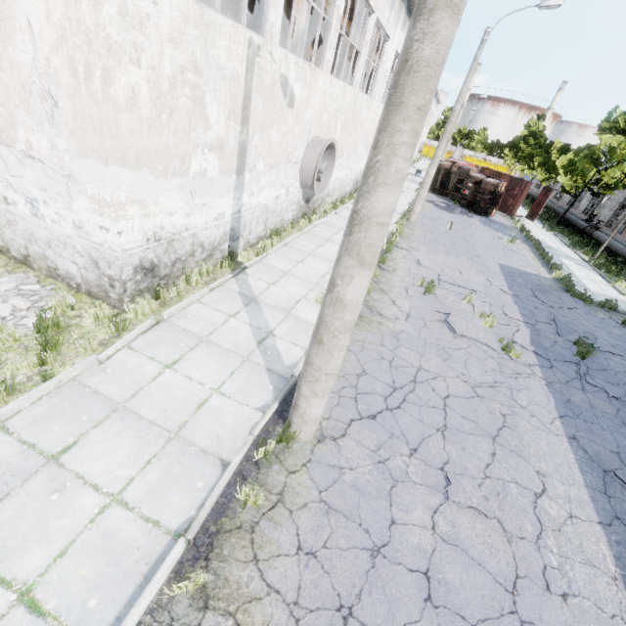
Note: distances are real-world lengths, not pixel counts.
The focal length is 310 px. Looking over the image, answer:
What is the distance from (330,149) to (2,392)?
41.0ft

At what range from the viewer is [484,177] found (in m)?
25.6

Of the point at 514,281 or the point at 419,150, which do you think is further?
the point at 419,150

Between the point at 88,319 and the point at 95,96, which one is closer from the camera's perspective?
the point at 95,96

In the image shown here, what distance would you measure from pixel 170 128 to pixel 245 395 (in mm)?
5079

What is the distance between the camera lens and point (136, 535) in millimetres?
3561

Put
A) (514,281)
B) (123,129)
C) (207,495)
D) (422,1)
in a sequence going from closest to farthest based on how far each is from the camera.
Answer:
1. (422,1)
2. (207,495)
3. (123,129)
4. (514,281)

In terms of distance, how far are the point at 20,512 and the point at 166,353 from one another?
286 centimetres

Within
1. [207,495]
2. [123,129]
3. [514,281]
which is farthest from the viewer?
[514,281]

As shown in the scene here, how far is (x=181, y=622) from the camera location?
2.92 m

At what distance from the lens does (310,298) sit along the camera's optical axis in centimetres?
874

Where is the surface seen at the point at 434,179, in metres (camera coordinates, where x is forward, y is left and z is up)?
(31.19, -12.13, 13.30)

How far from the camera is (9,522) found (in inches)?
134

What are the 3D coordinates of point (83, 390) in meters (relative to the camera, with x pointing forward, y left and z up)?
(4.89, 3.58, -1.21)

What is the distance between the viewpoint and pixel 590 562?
4469 mm

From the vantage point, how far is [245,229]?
32.0 ft

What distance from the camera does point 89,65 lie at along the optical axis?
4301 millimetres

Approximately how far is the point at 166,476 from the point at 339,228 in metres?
12.5

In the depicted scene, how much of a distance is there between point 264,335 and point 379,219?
14.7 feet

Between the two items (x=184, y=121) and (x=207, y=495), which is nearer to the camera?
(x=207, y=495)

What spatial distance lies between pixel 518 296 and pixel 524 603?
440 inches

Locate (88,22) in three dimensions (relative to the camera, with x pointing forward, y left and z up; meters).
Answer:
(4.04, 2.90, 3.75)

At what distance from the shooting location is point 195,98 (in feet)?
19.8
